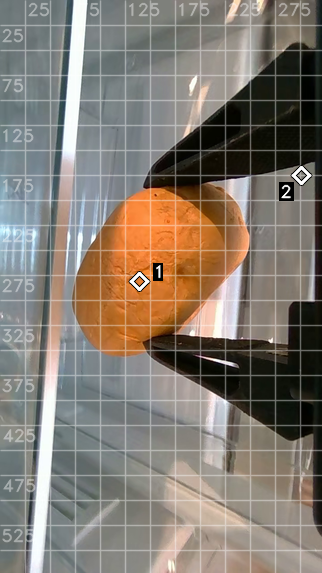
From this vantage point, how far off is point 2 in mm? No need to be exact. 259
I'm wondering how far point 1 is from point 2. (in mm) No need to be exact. 226
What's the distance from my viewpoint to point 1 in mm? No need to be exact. 105
